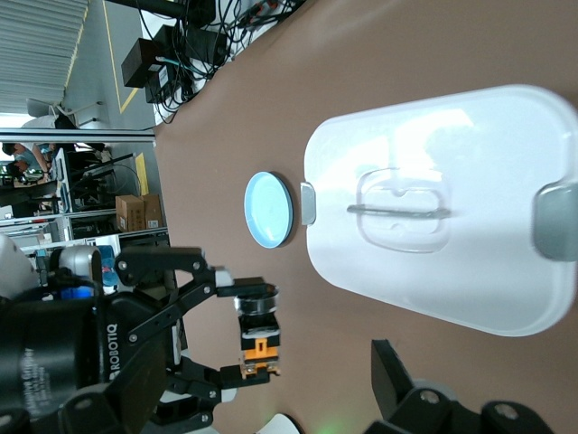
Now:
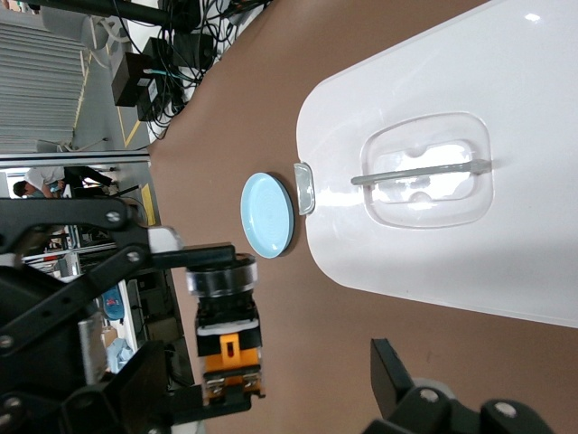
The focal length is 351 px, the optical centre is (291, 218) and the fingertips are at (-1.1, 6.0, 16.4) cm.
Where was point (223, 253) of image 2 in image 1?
[259, 288]
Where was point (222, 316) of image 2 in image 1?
[257, 326]
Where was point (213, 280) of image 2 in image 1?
[252, 305]
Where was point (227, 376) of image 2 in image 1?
[257, 362]
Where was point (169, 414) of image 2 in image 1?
[221, 383]
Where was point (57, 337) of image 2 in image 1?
[159, 334]
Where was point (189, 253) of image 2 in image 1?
[238, 288]
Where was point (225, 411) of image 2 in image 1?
[254, 383]
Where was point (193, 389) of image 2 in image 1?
[234, 368]
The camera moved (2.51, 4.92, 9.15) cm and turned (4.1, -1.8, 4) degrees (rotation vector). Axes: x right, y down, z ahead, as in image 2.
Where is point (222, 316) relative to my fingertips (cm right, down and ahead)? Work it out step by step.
In image 1: (257, 326)
Lens distortion: small
With the camera's turn undone = (257, 326) rotated by (-4.1, 1.8, -4) degrees = (276, 356)
Disparity in x = 276 - 222 = 54 px
Pixels from centre = 276 - 291 = -15 px
Depth = (focal length * move right - pixels from centre * move ahead) / disparity = (351 * 2.51 - (-15) * 9.15) / 54 = (881.01 - (-137.25)) / 54 = 1018.26 / 54 = 18.9 cm
Right of the camera = (x - centre x) * depth / focal length = (222 - 291) * 18.9 / 351 = -3.7 cm
Down from the camera = (y - centre y) * depth / focal length = (316 - 218) * 18.9 / 351 = 5.3 cm
Offset = (right, down, depth) - fingertips = (-3.7, 5.3, 18.9) - (-1.1, 6.0, 16.4) = (-2.6, -0.7, 2.5) cm
Between the fingers? no
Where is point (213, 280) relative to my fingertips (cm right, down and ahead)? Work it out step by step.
In image 1: (252, 305)
Lens distortion: small
With the camera's turn undone = (252, 305) rotated by (-4.1, 1.8, -4) degrees = (270, 334)
Disparity in x = 270 - 213 = 57 px
Pixels from centre = 270 - 291 = -21 px
Depth = (focal length * move right - pixels from centre * move ahead) / disparity = (351 * 2.51 - (-21) * 9.15) / 57 = (881.01 - (-192.15)) / 57 = 1073.16 / 57 = 18.8 cm
Right of the camera = (x - centre x) * depth / focal length = (213 - 291) * 18.8 / 351 = -4.2 cm
Down from the camera = (y - centre y) * depth / focal length = (280 - 218) * 18.8 / 351 = 3.3 cm
Offset = (right, down, depth) - fingertips = (-4.2, 3.3, 18.8) - (-1.1, 6.0, 16.4) = (-3.1, -2.7, 2.4) cm
Between the fingers? no
